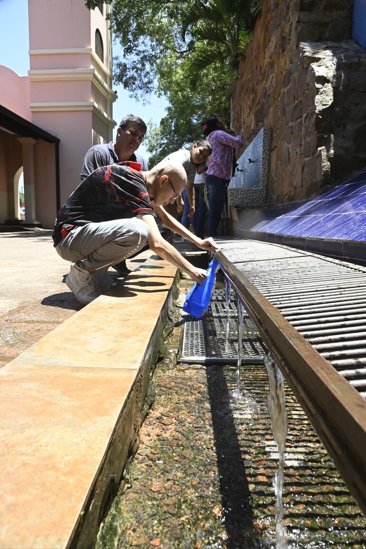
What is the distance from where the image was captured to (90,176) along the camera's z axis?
241cm

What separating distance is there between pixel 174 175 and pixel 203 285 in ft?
2.84

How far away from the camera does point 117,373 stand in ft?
3.87

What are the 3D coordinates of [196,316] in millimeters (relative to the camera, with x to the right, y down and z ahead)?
(87, 269, 2523)

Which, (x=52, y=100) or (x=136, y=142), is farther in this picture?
(x=52, y=100)

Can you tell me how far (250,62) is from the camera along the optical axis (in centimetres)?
694

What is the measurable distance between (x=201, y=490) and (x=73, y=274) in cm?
182

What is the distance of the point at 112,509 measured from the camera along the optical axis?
35.3 inches

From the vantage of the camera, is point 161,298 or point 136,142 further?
point 136,142

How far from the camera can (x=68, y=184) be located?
1375cm

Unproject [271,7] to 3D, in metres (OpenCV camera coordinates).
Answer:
(1.22, -3.66, 5.40)

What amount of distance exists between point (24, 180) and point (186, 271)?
12.7 metres

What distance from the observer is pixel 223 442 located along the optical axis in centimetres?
126

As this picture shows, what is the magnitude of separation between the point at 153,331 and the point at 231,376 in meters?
0.43

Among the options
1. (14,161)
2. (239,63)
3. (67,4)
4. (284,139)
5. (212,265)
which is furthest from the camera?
(14,161)

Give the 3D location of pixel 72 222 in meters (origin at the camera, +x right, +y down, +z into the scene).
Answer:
(-0.69, -0.33, 2.47)

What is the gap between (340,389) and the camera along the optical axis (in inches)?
21.7

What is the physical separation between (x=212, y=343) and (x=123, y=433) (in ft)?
4.26

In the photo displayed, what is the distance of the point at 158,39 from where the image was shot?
11250 mm

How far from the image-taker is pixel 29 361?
4.08ft

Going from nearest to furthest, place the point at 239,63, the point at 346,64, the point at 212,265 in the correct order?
the point at 212,265
the point at 346,64
the point at 239,63

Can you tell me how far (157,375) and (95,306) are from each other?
495mm
